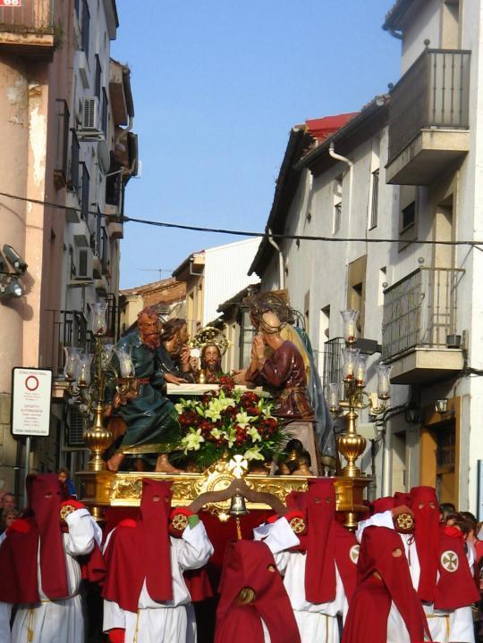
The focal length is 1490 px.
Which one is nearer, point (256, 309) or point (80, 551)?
point (80, 551)

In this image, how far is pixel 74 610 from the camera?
11.1 metres

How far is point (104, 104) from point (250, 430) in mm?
23126

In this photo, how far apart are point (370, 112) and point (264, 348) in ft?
40.6

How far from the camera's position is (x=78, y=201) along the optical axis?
88.2 feet

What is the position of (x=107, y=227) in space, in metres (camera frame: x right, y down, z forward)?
(-3.58, -2.53, 39.94)

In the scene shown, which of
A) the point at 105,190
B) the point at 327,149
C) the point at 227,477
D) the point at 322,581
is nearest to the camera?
the point at 322,581

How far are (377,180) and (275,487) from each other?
1403 cm

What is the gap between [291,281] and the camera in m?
35.3

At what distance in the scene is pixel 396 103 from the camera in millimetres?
22531

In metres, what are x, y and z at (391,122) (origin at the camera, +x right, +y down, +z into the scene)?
(2.28, -3.03, 22.73)

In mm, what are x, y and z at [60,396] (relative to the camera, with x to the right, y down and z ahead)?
(-2639, 1101, 21719)

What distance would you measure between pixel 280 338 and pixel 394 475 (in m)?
10.4

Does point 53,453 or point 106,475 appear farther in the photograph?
point 53,453

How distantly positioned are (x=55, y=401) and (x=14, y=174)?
11.8ft

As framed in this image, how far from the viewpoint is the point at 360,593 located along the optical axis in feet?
30.6

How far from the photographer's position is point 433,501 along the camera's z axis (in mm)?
10883

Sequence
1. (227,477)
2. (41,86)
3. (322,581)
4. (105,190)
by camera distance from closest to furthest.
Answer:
(322,581) < (227,477) < (41,86) < (105,190)

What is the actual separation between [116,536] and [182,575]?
0.55 meters

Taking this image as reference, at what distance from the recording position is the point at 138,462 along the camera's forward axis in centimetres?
1314

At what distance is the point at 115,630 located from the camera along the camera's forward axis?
10734 millimetres

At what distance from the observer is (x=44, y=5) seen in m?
20.6

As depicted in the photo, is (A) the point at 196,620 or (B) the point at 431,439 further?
(B) the point at 431,439
